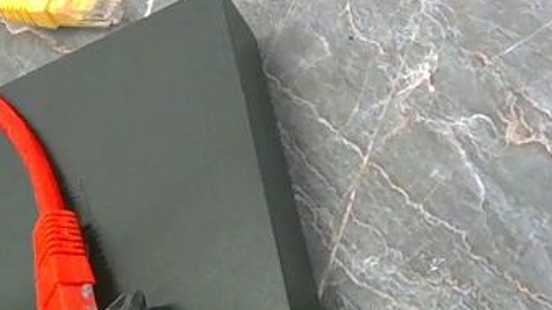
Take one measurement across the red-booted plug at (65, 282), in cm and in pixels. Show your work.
Real span ≈ 1.4 cm
Opposite edges: (36, 284), (94, 282)
Apparent span = sqrt((94 - 36)^2 + (284 - 282)^2) = 58 px
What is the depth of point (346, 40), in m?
0.188
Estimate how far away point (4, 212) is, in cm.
18.5
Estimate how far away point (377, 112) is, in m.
0.177
